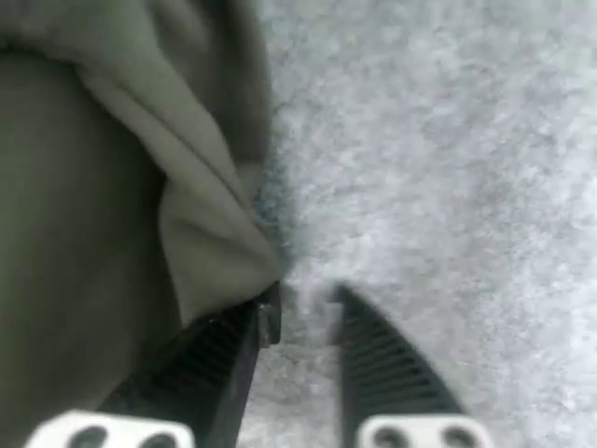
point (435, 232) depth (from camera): 0.12 metres.
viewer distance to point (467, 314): 0.13 metres.
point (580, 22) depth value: 0.11 metres.
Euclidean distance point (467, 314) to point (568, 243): 0.04 metres.
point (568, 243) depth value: 0.13 metres.
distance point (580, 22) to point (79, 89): 0.13 metres.
